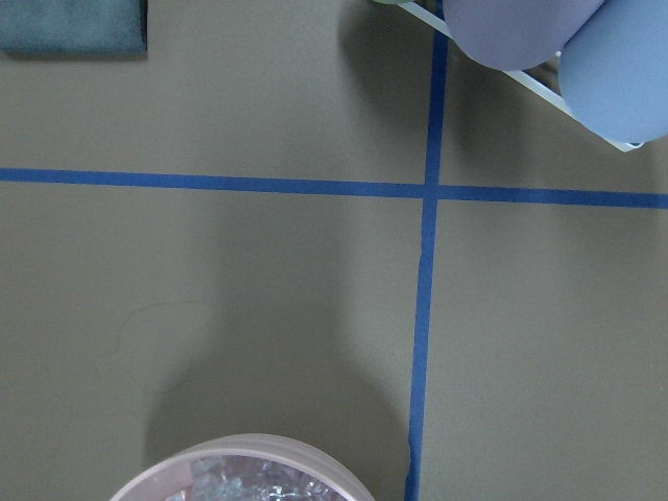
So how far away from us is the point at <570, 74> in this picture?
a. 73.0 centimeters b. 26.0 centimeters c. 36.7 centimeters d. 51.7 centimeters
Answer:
b
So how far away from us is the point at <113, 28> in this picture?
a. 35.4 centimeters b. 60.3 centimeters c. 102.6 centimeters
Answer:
a
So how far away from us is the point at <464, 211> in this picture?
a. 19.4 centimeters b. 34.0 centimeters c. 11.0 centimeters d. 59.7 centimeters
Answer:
b
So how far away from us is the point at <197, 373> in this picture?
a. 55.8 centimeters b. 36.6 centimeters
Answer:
b
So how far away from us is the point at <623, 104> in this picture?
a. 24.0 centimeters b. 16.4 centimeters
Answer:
a
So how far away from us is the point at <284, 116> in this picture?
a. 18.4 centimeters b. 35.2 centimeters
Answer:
b
